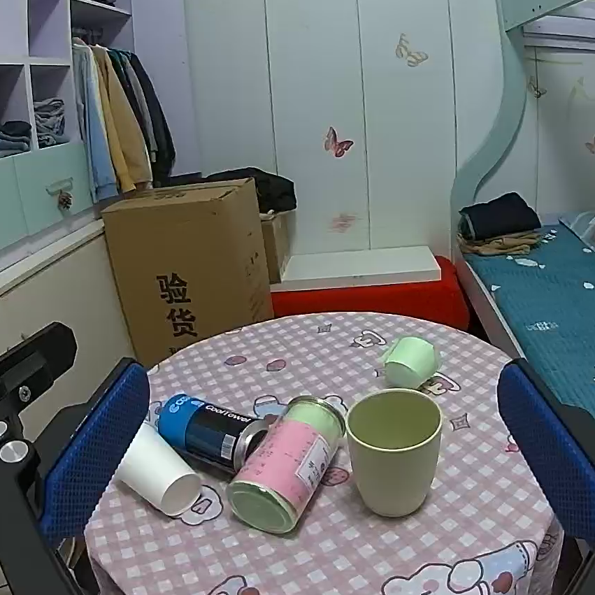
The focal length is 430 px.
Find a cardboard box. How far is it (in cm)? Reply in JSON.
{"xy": [277, 223], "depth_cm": 173.6}
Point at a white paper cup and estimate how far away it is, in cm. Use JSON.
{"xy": [152, 469], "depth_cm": 34.2}
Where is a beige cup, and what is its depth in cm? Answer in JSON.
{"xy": [393, 438], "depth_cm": 36.4}
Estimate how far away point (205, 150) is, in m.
1.897
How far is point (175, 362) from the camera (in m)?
0.630
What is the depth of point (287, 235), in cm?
190.9
